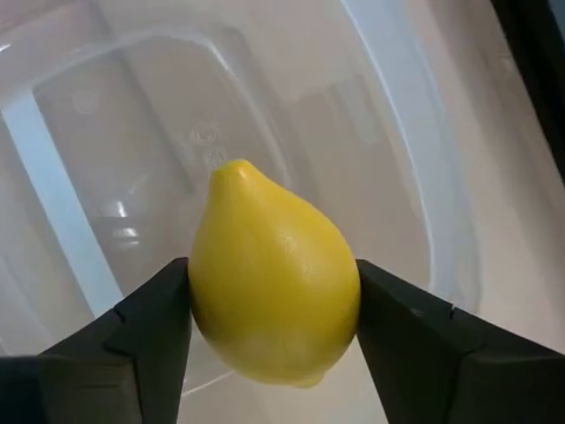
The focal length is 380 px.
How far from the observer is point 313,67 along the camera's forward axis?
13.8 centimetres

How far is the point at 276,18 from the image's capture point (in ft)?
0.443

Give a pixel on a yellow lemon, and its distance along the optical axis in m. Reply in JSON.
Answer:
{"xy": [272, 277], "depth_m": 0.085}

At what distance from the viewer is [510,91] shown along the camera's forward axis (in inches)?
5.90

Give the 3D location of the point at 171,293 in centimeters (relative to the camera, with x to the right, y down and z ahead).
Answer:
(-2.4, 1.8, 8.2)

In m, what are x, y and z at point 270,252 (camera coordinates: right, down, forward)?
(-0.003, 0.009, 0.086)

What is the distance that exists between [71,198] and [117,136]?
0.027 metres

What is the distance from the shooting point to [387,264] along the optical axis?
0.481 feet

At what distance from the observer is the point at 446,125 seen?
147 millimetres

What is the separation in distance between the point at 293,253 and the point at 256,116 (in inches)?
2.64

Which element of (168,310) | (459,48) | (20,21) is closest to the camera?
(168,310)

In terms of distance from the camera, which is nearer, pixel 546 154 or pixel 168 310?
pixel 168 310

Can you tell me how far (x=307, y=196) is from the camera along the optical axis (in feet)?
0.458

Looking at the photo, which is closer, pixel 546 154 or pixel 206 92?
pixel 206 92

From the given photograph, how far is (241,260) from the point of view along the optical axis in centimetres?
8.6

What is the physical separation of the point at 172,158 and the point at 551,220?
0.473 ft

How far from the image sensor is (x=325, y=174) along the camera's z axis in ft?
0.461

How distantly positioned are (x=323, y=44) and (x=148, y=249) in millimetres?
96
